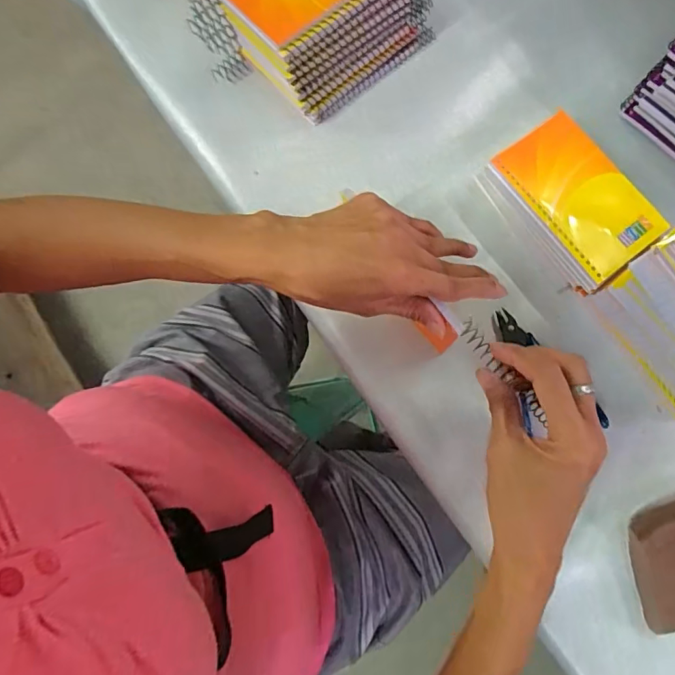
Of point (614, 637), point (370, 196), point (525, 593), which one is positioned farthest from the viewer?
point (614, 637)

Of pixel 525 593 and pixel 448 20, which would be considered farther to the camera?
pixel 448 20

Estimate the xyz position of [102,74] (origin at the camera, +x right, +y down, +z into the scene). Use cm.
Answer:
(-79.0, -93.0, 174.4)

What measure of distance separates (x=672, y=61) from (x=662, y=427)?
0.300 metres

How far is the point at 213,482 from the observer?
0.429 m

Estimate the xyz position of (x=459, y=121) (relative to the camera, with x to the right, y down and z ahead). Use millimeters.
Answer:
(116, -204, 417)

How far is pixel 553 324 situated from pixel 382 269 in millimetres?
185

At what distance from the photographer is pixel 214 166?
43.5 cm

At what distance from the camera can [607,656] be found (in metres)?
0.341

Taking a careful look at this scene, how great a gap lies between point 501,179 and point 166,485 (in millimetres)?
352

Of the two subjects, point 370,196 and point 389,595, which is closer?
point 370,196

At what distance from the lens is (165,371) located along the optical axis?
0.576m

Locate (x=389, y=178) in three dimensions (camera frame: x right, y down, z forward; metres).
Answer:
(0.050, -0.144, 0.414)

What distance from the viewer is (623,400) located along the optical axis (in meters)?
0.365

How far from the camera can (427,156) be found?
0.412 meters

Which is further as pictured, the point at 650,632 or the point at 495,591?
the point at 650,632

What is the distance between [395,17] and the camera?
1.266 ft

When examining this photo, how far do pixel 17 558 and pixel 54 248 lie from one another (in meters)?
0.188

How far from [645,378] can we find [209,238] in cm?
34.7

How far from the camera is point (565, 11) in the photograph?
1.419 feet

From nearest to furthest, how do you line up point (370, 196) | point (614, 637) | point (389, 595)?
point (370, 196) < point (614, 637) < point (389, 595)

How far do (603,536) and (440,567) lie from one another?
0.751 ft

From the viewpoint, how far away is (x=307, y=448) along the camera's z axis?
1.798 feet
